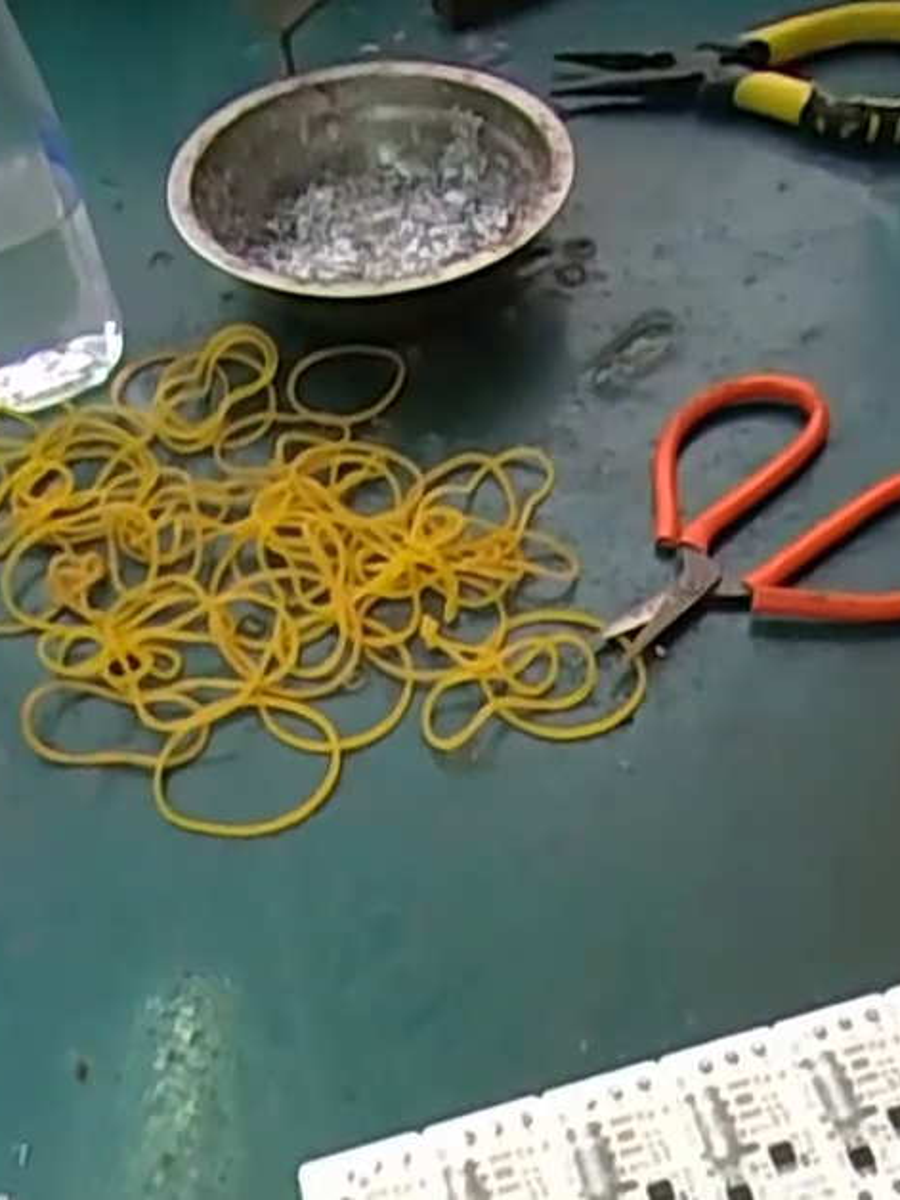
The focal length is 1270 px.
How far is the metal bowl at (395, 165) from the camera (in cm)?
42.6
